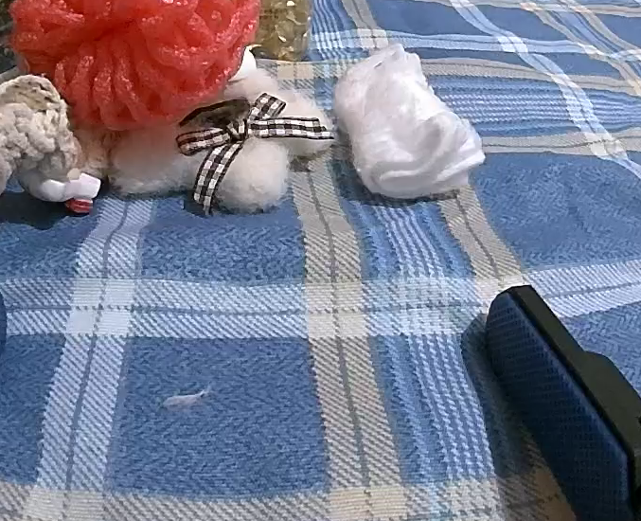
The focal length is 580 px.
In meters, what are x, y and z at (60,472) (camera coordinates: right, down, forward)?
(-0.040, 0.037, 0.085)

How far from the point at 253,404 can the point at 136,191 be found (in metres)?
0.067

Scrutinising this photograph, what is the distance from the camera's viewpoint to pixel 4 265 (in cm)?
11.4

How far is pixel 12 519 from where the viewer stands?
0.252ft

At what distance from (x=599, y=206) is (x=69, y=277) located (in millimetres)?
139

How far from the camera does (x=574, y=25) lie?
0.929 ft

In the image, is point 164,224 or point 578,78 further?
point 578,78

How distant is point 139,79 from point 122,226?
35mm

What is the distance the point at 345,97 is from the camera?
0.166 metres

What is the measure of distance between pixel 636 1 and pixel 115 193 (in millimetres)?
358

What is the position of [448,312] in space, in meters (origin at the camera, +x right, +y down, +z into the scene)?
(0.027, 0.012, 0.123)

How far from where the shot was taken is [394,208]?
14.8 centimetres

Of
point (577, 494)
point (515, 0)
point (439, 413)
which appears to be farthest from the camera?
point (515, 0)

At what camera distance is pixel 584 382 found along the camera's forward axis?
0.272 feet

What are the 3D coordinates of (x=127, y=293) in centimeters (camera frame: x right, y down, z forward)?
(-3.9, 0.8, 11.5)

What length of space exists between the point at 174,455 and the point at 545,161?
136mm

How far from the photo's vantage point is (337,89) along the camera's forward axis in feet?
0.560

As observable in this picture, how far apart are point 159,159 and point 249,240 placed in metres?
0.031

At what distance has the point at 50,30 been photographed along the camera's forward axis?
0.117 metres

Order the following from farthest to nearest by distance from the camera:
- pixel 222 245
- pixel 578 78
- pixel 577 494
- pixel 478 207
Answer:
pixel 578 78 → pixel 478 207 → pixel 222 245 → pixel 577 494

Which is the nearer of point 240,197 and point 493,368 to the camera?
point 493,368

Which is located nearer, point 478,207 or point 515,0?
point 478,207

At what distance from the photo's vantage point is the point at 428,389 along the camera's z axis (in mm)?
108
